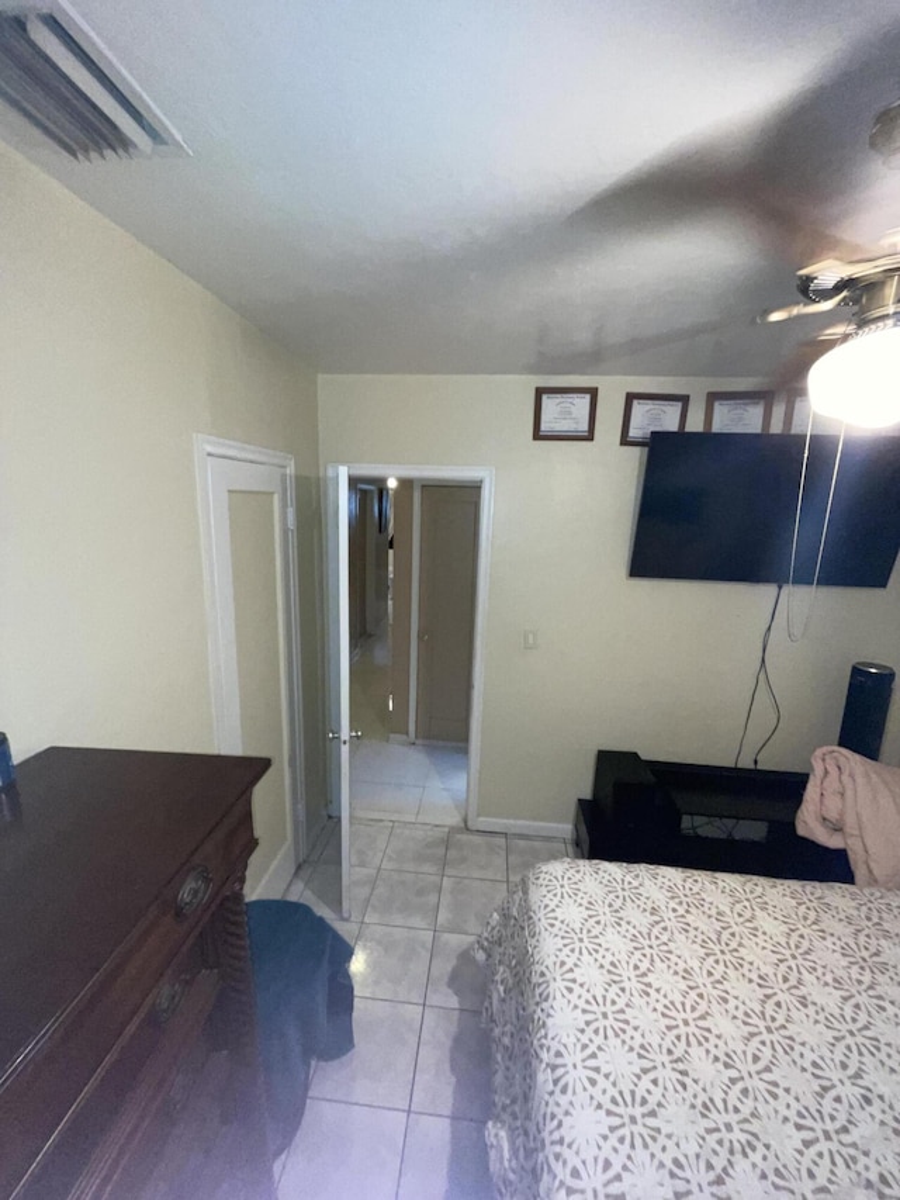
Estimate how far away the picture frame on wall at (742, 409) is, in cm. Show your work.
Edges: (704, 411), (772, 411)
Physical size ≈ 31.4 cm
Size in the image = 772 - 704 = 68 px
Focal length ≈ 470 px
Depth = focal length * physical size / size in the image = 470 * 31.4 / 68 = 217.0 cm
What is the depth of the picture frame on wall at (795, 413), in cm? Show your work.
Edges: (800, 391), (795, 434)
Physical size ≈ 19.8 cm
Size in the image = sqrt((800 - 795)^2 + (434 - 391)^2) = 43 px
Depth = focal length * physical size / size in the image = 470 * 19.8 / 43 = 216.4 cm
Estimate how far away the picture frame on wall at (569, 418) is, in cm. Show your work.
Edges: (533, 414), (596, 414)
Physical size ≈ 30.2 cm
Size in the image = 596 - 533 = 63 px
Depth = focal length * physical size / size in the image = 470 * 30.2 / 63 = 225.3 cm
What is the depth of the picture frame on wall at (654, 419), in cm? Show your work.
Edges: (622, 418), (687, 418)
Physical size ≈ 30.3 cm
Size in the image = 687 - 622 = 65 px
Depth = focal length * physical size / size in the image = 470 * 30.3 / 65 = 219.1 cm
